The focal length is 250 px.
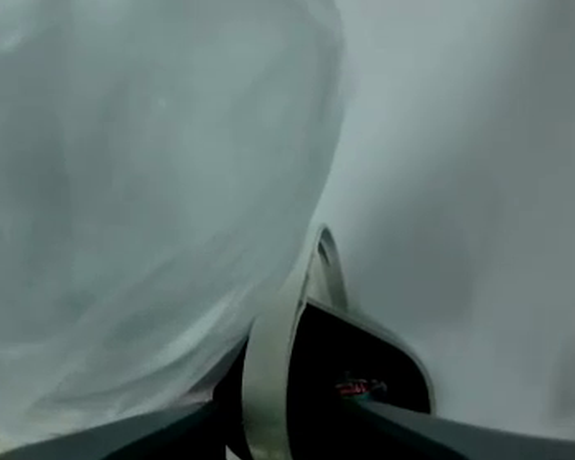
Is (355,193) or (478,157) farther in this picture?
(355,193)

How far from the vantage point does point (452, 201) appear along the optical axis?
21.1 cm

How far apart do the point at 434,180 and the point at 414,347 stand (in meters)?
0.20

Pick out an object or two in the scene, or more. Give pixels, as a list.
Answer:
- cloudy bag [86, 140]

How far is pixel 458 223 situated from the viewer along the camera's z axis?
0.21m

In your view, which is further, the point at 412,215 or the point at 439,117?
the point at 412,215

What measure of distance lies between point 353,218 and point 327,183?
0.04 m

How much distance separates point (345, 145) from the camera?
0.24 meters

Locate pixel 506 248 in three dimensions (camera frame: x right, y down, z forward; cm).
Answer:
(20.8, 0.8, 19.4)

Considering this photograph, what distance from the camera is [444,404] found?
0.887 feet

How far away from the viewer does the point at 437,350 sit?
0.25 meters

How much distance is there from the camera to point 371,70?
20.3 centimetres

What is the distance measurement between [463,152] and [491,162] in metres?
0.03

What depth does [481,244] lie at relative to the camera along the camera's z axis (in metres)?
0.21

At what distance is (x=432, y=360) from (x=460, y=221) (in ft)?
0.59

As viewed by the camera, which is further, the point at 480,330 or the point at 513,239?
the point at 480,330

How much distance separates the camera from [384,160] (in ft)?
0.75

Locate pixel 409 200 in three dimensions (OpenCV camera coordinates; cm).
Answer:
(11.6, -3.1, 22.9)
